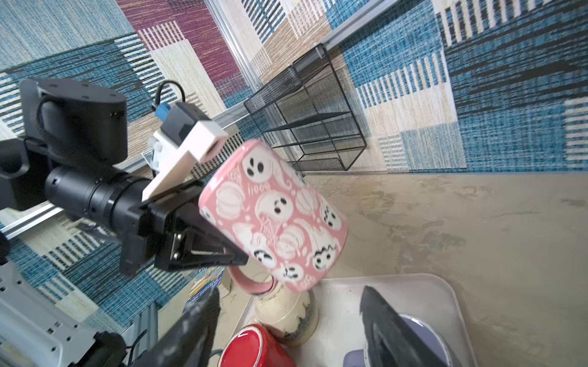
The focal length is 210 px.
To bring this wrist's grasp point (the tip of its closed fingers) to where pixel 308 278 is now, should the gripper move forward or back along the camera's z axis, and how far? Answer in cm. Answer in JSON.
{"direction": "forward", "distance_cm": 7.7}

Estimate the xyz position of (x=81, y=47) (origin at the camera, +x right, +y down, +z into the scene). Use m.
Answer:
(-0.600, -0.359, 0.592)

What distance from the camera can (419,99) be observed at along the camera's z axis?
483 mm

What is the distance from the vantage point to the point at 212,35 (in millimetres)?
790

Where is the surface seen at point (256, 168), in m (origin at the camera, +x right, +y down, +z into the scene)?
(-0.027, -0.009, 0.163)

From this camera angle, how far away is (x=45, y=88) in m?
0.166

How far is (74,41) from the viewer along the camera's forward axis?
0.584 m

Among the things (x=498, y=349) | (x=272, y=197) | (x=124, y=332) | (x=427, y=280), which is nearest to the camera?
(x=272, y=197)

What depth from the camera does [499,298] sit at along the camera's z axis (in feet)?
0.850

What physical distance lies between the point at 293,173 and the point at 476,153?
0.496m

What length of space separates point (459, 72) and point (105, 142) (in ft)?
1.886

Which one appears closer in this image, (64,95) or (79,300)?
(64,95)

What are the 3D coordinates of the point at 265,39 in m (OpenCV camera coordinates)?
(-0.088, -0.457, 0.711)

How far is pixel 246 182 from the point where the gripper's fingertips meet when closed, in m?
0.088

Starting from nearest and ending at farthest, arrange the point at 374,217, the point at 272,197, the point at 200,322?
1. the point at 200,322
2. the point at 272,197
3. the point at 374,217

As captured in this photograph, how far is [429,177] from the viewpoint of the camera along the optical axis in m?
0.509

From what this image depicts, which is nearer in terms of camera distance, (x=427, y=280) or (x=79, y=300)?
(x=427, y=280)

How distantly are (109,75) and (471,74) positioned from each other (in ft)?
3.067

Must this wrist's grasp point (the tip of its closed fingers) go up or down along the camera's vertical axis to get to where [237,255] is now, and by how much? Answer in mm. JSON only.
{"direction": "down", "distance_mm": 21}

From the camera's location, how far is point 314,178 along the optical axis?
86.4 centimetres

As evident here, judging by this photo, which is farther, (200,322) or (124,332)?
(124,332)

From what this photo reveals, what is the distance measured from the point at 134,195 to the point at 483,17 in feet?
1.856

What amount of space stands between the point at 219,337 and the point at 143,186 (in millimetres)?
379

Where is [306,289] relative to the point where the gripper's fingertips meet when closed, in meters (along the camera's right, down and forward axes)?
(0.015, 0.036, 0.082)

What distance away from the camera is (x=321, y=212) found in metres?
0.179

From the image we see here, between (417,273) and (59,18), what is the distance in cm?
103.6

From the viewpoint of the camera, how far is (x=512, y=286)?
0.862ft
